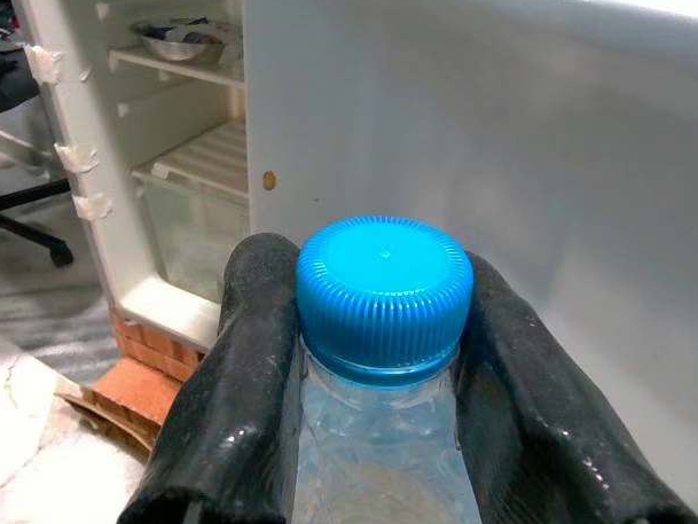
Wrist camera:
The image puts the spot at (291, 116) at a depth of 295 mm.
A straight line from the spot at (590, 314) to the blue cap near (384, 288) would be 166 mm long.
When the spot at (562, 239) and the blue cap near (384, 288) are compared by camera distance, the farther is the spot at (562, 239).
